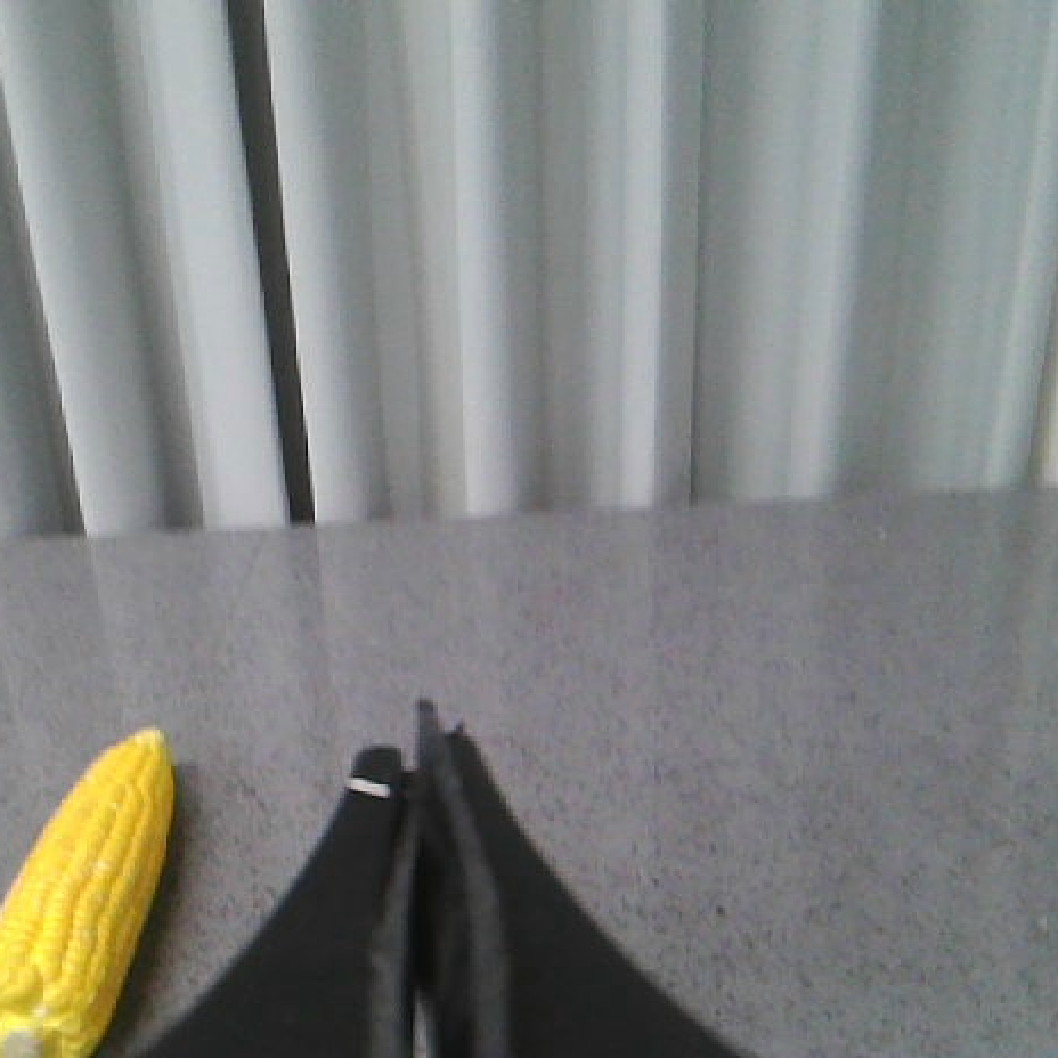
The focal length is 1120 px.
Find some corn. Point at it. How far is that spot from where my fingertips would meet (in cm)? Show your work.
Where the fingertips would meet: pixel (430, 829), depth ≈ 11.7 cm
Corn: pixel (78, 906), depth ≈ 38.6 cm
Forward = object depth - fingertip depth = 38.6 - 11.7 = 26.9 cm
Right of the fingertips ≈ -11.3 cm
Down from the fingertips ≈ 10.0 cm
Distance = sqrt(forward^2 + right^2 + down^2) = sqrt(26.9^2 + (-11.3)^2 + 10.0^2) = 30.8 cm
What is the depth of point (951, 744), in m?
0.52
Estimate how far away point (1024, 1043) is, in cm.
36.6
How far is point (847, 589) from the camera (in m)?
0.67
